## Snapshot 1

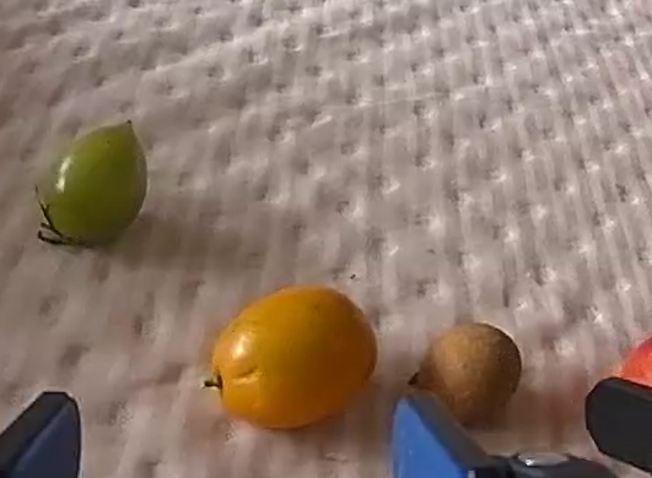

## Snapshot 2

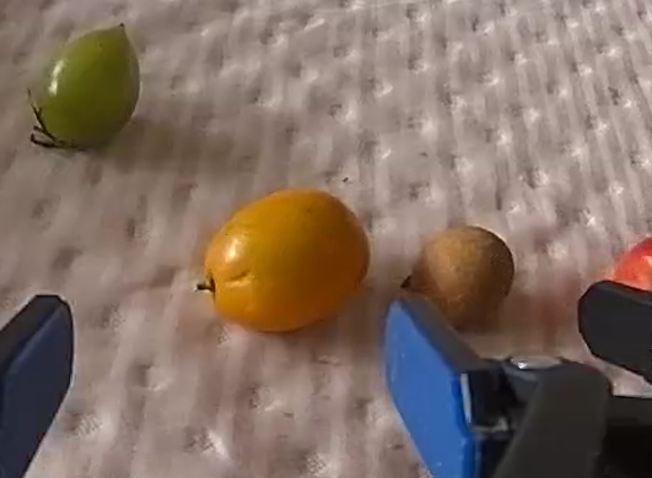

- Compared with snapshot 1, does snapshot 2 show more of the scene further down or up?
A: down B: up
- A
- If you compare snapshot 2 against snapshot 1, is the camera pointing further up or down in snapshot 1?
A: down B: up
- B
